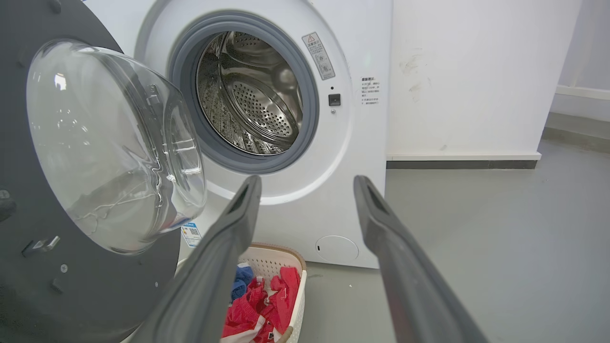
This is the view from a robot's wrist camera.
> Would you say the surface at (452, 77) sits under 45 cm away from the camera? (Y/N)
N
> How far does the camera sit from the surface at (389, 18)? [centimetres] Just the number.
34.6
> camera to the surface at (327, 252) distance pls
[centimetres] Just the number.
63.6
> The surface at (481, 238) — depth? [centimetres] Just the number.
70.0
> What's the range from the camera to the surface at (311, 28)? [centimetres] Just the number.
39.6
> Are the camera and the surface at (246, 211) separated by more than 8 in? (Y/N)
N
